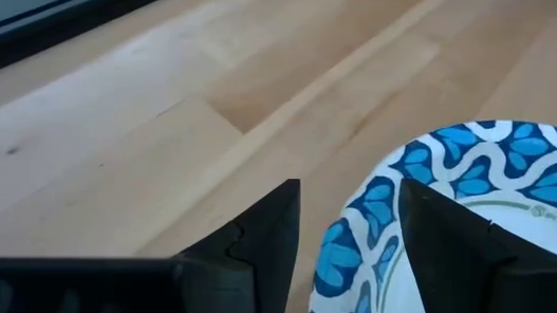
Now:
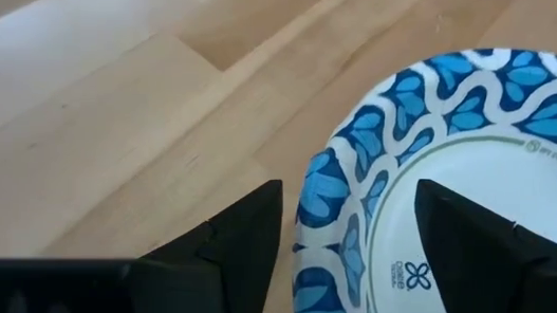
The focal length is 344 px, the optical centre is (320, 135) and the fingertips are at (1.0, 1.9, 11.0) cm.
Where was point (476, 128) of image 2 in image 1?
[482, 193]
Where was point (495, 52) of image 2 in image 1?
[497, 124]
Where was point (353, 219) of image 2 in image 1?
[365, 286]
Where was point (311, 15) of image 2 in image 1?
[324, 81]
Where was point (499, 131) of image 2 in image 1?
[505, 196]
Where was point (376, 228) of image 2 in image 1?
[386, 294]
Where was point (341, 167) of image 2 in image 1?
[354, 237]
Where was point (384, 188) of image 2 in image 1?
[394, 253]
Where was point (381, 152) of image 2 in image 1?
[391, 220]
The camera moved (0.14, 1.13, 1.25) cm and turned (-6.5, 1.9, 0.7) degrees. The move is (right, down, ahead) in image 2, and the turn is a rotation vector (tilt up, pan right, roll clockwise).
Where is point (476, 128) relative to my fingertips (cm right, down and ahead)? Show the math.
In image 1: (482, 193)
Lens distortion: small
With the camera's turn undone = (482, 193) rotated by (6.5, -1.9, -0.7) degrees = (467, 151)
Parallax in y = 151 - 128 = 23 px
Pixels from centre = 151 - 135 = 16 px
Depth = (focal length * move down - pixels from centre * move ahead) / parallax = (344 * 1.13 - 16 * 1.25) / 23 = (388.72 - 20) / 23 = 368.72 / 23 = 16.0 cm
Right of the camera = (x - centre x) * depth / focal length = (476 - 320) * 16.0 / 344 = 7.3 cm
Down from the camera = (y - centre y) * depth / focal length = (128 - 135) * 16.0 / 344 = -0.3 cm
Offset = (right, down, depth) - fingertips = (7.3, -0.3, 16.0) - (1.0, 1.9, 11.0) = (6.3, -2.2, 5.0) cm
Between the fingers? no
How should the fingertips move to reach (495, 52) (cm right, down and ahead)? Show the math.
In image 1: (497, 124)
Lens distortion: small
With the camera's turn undone = (497, 124) rotated by (6.5, -1.9, -0.7) degrees = (484, 83)
Parallax in y = 83 - 52 = 31 px
Pixels from centre = 83 - 135 = -52 px
Depth = (focal length * move down - pixels from centre * move ahead) / parallax = (344 * 1.13 - (-52) * 1.25) / 31 = (388.72 - (-65)) / 31 = 453.72 / 31 = 14.6 cm
Right of the camera = (x - centre x) * depth / focal length = (495 - 320) * 14.6 / 344 = 7.4 cm
Down from the camera = (y - centre y) * depth / focal length = (52 - 135) * 14.6 / 344 = -3.5 cm
Offset = (right, down, depth) - fingertips = (7.4, -3.5, 14.6) - (1.0, 1.9, 11.0) = (6.4, -5.4, 3.6) cm
Between the fingers? no
